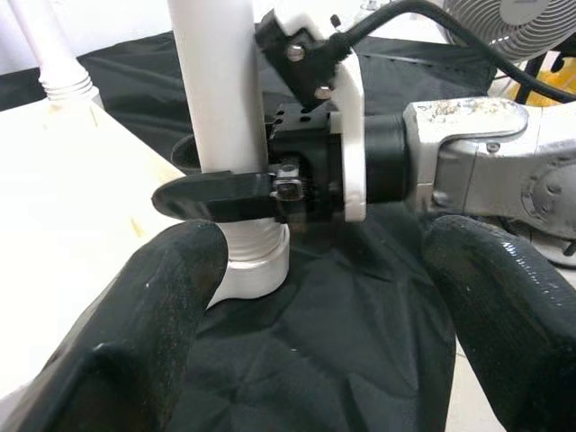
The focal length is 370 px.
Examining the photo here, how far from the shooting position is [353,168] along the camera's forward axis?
0.168 metres

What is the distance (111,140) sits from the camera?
327 millimetres

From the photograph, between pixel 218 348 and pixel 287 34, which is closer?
pixel 287 34

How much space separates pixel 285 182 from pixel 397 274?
104 mm

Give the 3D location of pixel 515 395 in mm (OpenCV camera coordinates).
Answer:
(39, 32, 65)

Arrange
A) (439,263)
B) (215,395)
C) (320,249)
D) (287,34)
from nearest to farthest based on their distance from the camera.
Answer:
(439,263)
(287,34)
(215,395)
(320,249)

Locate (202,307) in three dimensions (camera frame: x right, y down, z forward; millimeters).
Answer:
(-21, 22, 87)

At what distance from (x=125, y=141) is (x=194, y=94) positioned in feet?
0.633

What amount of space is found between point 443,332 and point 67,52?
0.354m

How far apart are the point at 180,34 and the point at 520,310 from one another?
0.504ft

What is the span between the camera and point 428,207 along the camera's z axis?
18.5cm

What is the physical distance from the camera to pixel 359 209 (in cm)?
17.5

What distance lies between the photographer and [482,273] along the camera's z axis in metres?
0.073

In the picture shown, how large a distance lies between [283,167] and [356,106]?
0.138ft

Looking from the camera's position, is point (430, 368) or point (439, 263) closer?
point (439, 263)

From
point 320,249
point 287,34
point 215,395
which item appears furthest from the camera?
point 320,249

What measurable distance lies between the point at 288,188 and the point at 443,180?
74mm

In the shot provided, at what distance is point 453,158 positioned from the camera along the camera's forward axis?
0.167m

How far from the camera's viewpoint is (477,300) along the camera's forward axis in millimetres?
75

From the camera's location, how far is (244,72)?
15.9cm

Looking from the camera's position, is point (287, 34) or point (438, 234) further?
point (287, 34)

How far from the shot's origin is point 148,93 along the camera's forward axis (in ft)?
1.463

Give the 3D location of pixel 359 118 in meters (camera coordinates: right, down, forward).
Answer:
(0.029, -0.042, 0.159)
